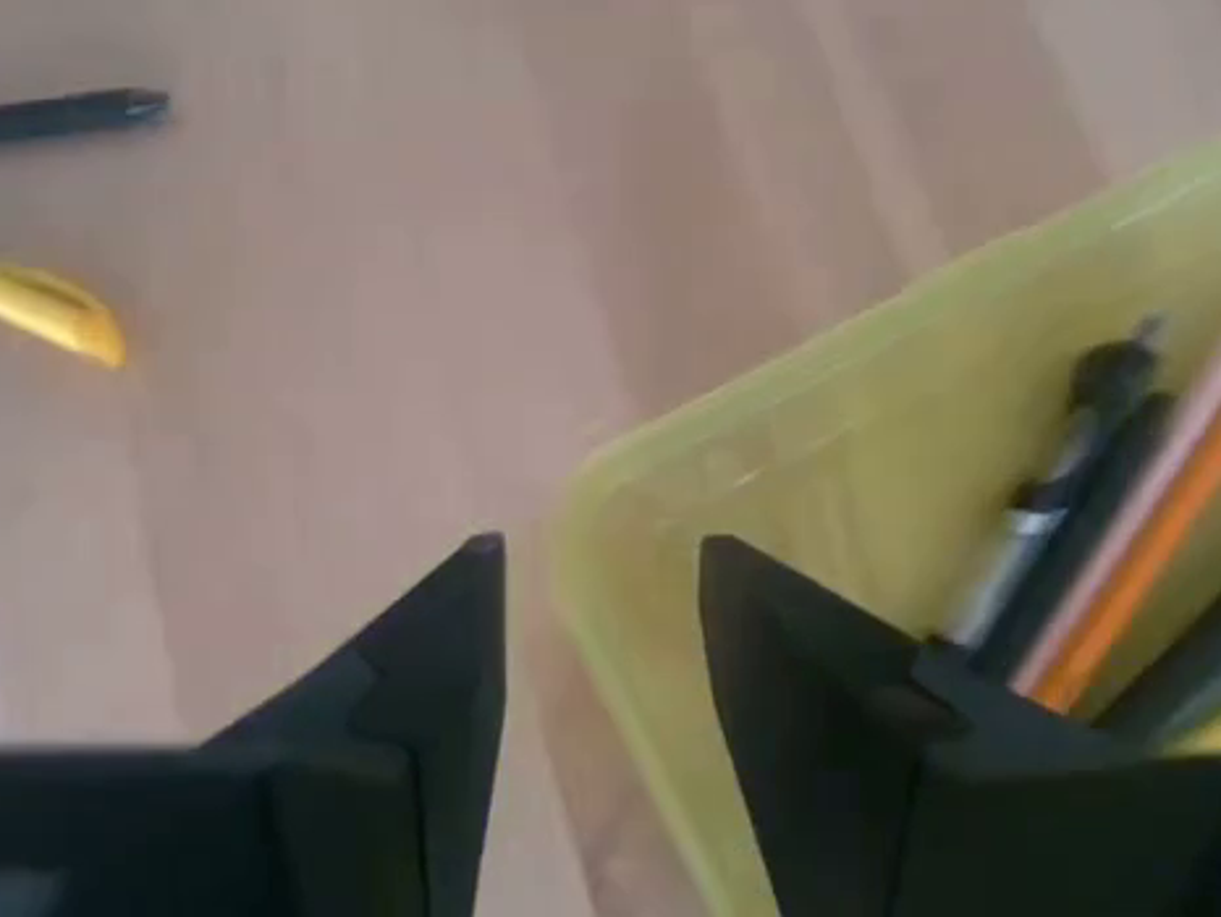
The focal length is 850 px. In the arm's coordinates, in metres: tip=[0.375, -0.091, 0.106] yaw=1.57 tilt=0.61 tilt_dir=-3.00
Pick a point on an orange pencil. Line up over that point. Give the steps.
Orange pencil: pixel (1180, 509)
Spot straight below the gripper: (604, 619)
Error right in the picture: about 0.134 m
Error up in the picture: about 0.024 m
Picture right, in the arm's axes = (cos(yaw), sin(yaw)) = (cos(1.57), sin(1.57)) = (0.001, 1.000)
Picture up, in the arm's axes = (-sin(yaw), cos(yaw)) = (-1.000, 0.001)
Move = error right * picture right + error up * picture up = 0.134 * (0.001, 1.000) + 0.024 * (-1.000, 0.001) = (-0.024, 0.134) m
Target = tip + move = (0.375, -0.091) + (-0.024, 0.134) = (0.351, 0.043) m
Length of the move = sqrt((-0.024)^2 + 0.134^2) = 0.136 m
Lined up before moving (within 0.02 m)? 0.136 >= 0.02, so no
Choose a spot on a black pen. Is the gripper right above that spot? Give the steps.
Black pen: pixel (1062, 499)
Spot straight below the gripper: (604, 619)
Error right in the picture: about 0.110 m
Error up in the picture: about 0.027 m
Picture right, in the arm's axes = (cos(yaw), sin(yaw)) = (cos(1.57), sin(1.57)) = (0.001, 1.000)
Picture up, in the arm's axes = (-sin(yaw), cos(yaw)) = (-1.000, 0.001)
Move = error right * picture right + error up * picture up = 0.110 * (0.001, 1.000) + 0.027 * (-1.000, 0.001) = (-0.027, 0.110) m
Target = tip + move = (0.375, -0.091) + (-0.027, 0.110) = (0.348, 0.019) m
Length of the move = sqrt((-0.027)^2 + 0.110^2) = 0.113 m
Lined up (within 0.02 m)? 0.113 >= 0.02, so no
